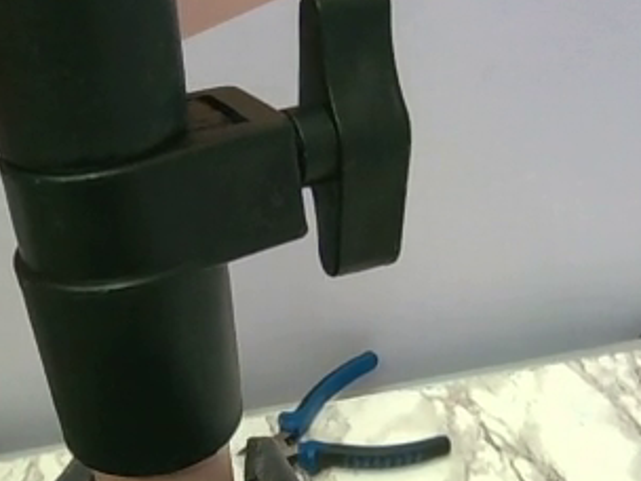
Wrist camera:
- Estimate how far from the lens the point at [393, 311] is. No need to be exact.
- ~0.67 meters
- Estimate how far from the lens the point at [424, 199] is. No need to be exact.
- ~0.62 meters
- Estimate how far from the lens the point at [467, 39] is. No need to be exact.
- ~0.56 meters
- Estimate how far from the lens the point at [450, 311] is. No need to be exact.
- ~0.68 meters
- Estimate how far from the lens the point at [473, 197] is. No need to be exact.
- ~0.63 meters
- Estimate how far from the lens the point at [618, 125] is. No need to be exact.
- ~0.62 meters
